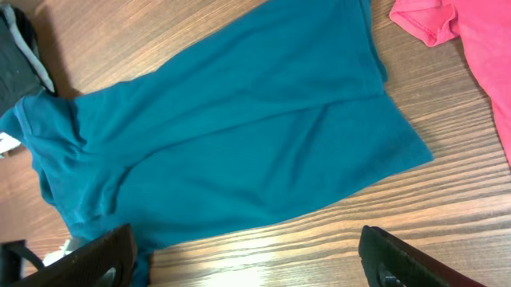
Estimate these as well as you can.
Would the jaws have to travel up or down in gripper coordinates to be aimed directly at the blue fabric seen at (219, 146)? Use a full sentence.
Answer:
For pointing at the blue fabric seen at (219, 146), the required vertical shift in the tool frame is down.
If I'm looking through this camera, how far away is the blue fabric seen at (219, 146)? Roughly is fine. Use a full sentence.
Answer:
The estimated depth of the blue fabric from the camera is 41 centimeters.
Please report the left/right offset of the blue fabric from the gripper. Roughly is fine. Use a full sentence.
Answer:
The sideways correction needed to align the end effector with the blue fabric is 6 centimeters left.
